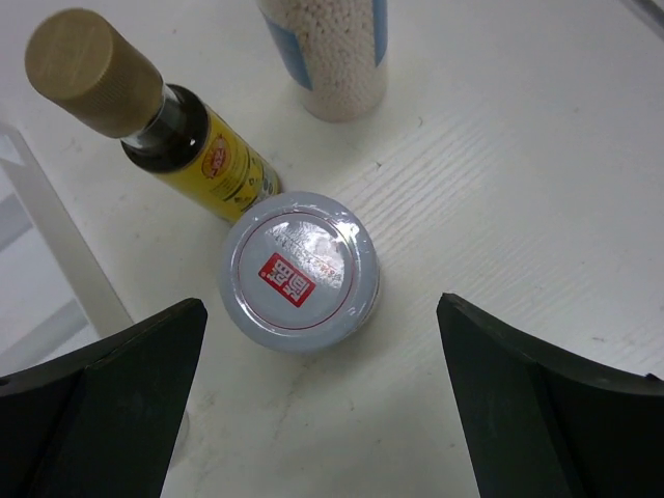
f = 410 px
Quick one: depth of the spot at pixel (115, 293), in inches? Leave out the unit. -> 10.5
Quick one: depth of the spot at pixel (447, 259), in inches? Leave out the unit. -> 9.6
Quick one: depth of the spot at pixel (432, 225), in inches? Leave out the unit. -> 9.7
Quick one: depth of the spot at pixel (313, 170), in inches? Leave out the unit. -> 10.3
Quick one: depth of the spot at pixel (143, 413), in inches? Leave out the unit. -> 4.0
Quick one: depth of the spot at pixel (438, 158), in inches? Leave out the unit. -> 9.9
